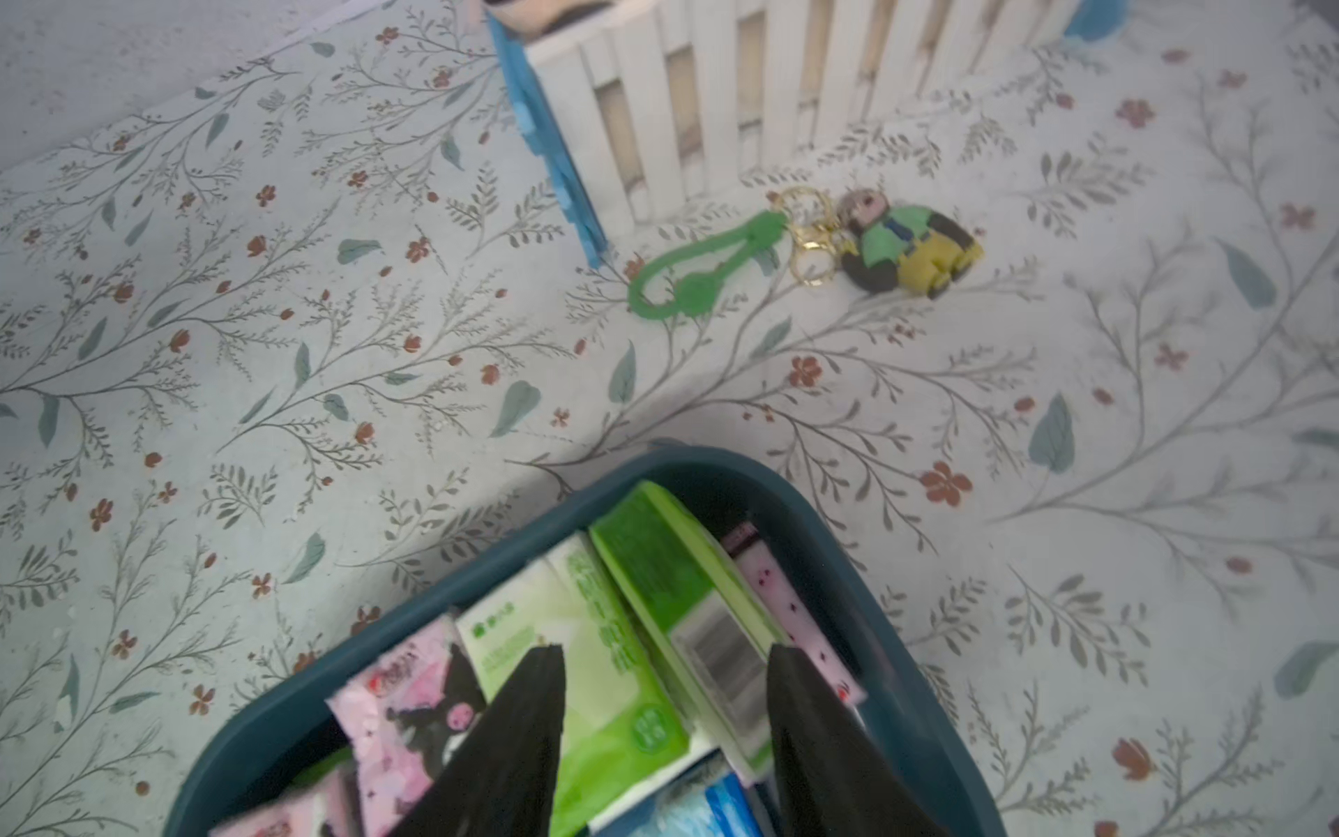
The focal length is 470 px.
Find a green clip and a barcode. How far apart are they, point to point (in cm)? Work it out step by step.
Green clip: pixel (695, 280), depth ~ 24.9 cm
Barcode: pixel (727, 658), depth ~ 12.6 cm
Offset across the image ~ 12.6 cm
Depth offset = 24.9 - 12.6 = 12.3 cm
Total distance = sqrt(offset across the image**2 + depth offset**2) = sqrt(12.6**2 + 12.3**2) = 17.6 cm
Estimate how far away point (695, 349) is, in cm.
24.3
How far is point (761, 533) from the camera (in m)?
0.185
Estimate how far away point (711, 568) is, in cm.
13.4
